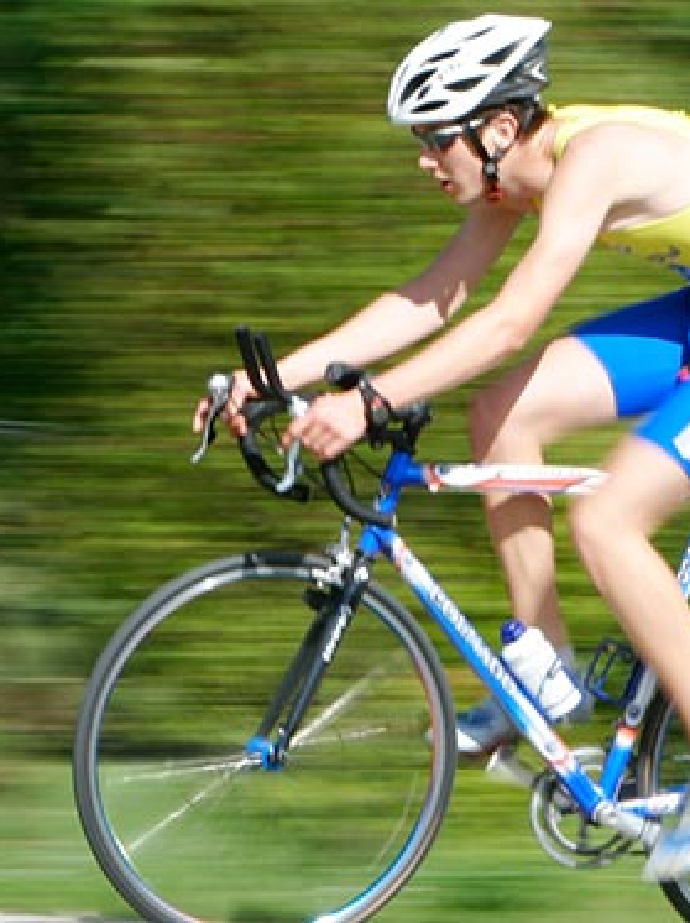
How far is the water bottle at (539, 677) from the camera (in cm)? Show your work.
Endpoints: (506, 621), (580, 716)
True size ~ 21.4 cm
Size in pixels = sqrt((580 - 506)**2 + (716 - 621)**2) = 120 px
Focal length ~ 5420 px
Depth = focal length * true size / size in pixels = 5420 * 21.4 / 120 = 966.6 cm
